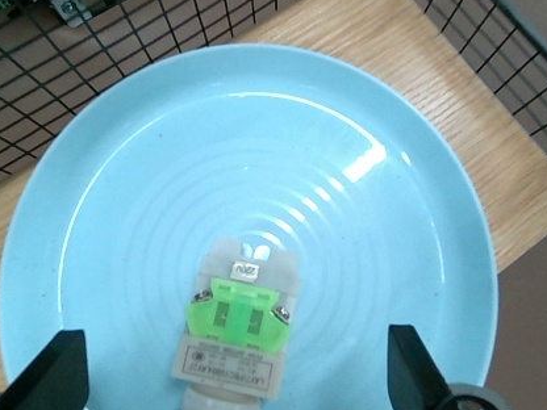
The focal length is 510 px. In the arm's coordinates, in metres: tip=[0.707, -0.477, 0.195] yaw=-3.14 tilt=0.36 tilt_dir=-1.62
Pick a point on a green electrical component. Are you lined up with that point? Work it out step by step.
Green electrical component: pixel (239, 314)
Where the gripper would land: (241, 336)
Offset right in the picture: about -0.001 m
Offset up in the picture: about 0.007 m
Picture right, in the arm's axes = (cos(yaw), sin(yaw)) = (cos(-3.14), sin(-3.14)) = (-1.000, -0.002)
Picture up, in the arm's axes = (-sin(yaw), cos(yaw)) = (0.002, -1.000)
Move = offset right * picture right + offset up * picture up = -0.001 * (-1.000, -0.002) + 0.007 * (0.002, -1.000) = (0.001, -0.007) m
New position = tip + move = (0.707, -0.477) + (0.001, -0.007) = (0.708, -0.484) m
Length of the move = sqrt(0.001^2 + (-0.007)^2) = 0.007 m
Lined up (within 0.02 m)? 0.007 < 0.02, so yes
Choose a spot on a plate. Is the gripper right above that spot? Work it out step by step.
Plate: pixel (255, 143)
Where the gripper would land: (241, 336)
Offset right in the picture: about 0.005 m
Offset up in the picture: about 0.076 m
Picture right, in the arm's axes = (cos(yaw), sin(yaw)) = (cos(-3.14), sin(-3.14)) = (-1.000, -0.002)
Picture up, in the arm's axes = (-sin(yaw), cos(yaw)) = (0.002, -1.000)
Move = offset right * picture right + offset up * picture up = 0.005 * (-1.000, -0.002) + 0.076 * (0.002, -1.000) = (-0.005, -0.076) m
New position = tip + move = (0.707, -0.477) + (-0.005, -0.076) = (0.702, -0.553) m
Length of the move = sqrt((-0.005)^2 + (-0.076)^2) = 0.076 m
Lined up (within 0.02 m)? 0.076 >= 0.02, so no
